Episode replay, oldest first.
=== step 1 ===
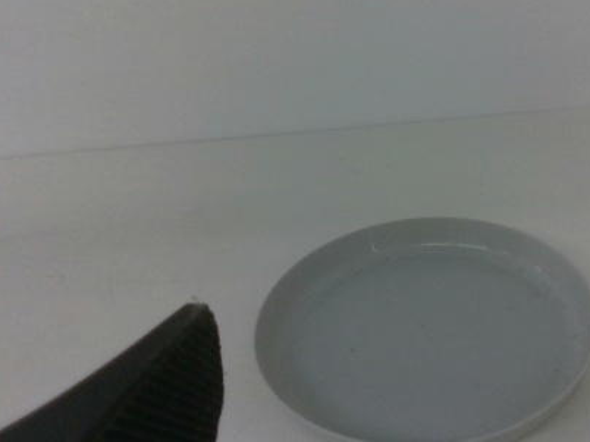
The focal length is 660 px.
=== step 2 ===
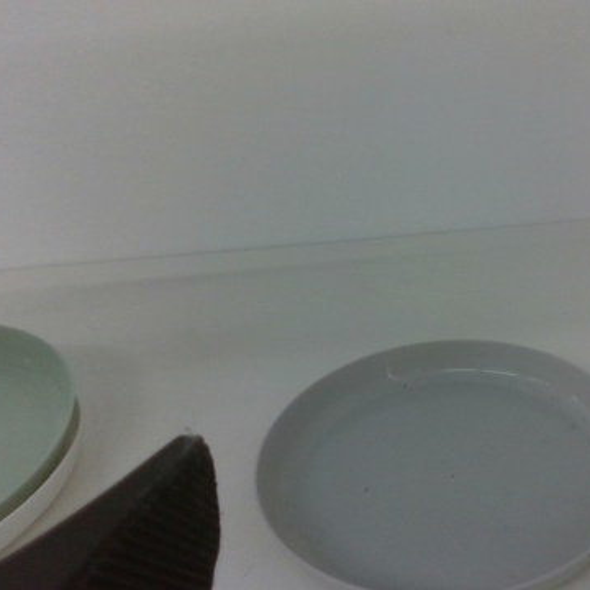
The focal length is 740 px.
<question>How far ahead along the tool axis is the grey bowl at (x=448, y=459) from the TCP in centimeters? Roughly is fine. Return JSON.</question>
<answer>{"answer_cm": 22}</answer>
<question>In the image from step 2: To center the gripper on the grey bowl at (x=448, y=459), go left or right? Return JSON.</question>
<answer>{"answer": "right"}</answer>
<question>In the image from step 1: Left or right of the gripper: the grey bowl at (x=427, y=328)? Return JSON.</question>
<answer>{"answer": "right"}</answer>
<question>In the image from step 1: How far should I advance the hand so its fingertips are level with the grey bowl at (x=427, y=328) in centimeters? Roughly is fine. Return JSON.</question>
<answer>{"answer_cm": 22}</answer>
